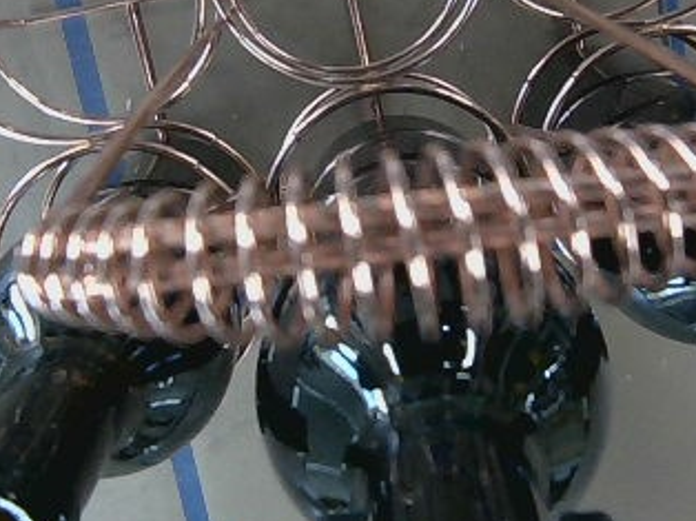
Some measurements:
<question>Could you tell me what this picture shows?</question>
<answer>A shiny copper-coloured wire rack with a coiled bar and metal rings is seen close up, with dark, glossy bottle-like objects in it, above a grey surface marked with blue lines.</answer>
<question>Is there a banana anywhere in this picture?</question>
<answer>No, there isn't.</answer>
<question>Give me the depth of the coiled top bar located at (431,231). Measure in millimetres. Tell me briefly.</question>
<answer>105 mm, roughly.</answer>
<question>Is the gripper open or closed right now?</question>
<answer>I can't tell, because no gripper fingers can be clearly made out in the photo.</answer>
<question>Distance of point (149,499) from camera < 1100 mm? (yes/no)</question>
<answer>Yes.</answer>
